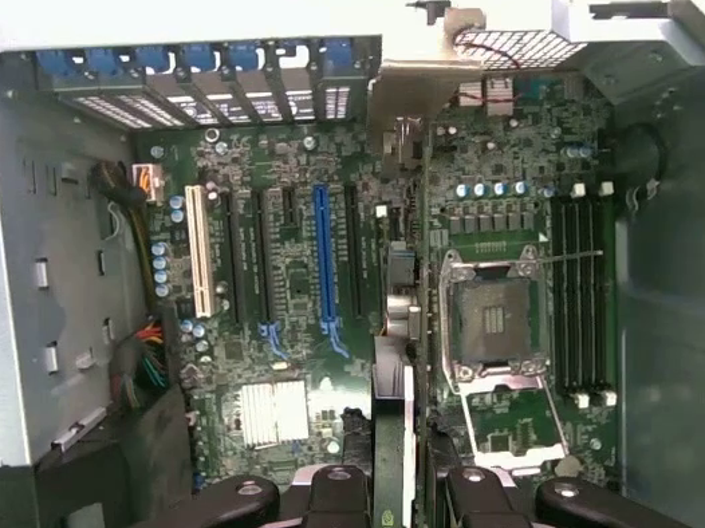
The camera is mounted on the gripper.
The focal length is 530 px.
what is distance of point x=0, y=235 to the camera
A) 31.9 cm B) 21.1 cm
B) 21.1 cm
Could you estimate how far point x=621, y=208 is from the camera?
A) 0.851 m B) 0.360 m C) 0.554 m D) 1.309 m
B) 0.360 m
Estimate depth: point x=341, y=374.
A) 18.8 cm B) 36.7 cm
B) 36.7 cm
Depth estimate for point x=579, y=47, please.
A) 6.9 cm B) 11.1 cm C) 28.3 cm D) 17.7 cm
C) 28.3 cm
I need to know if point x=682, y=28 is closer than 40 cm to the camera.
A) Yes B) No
A) Yes
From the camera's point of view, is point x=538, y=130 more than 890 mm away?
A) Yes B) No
B) No
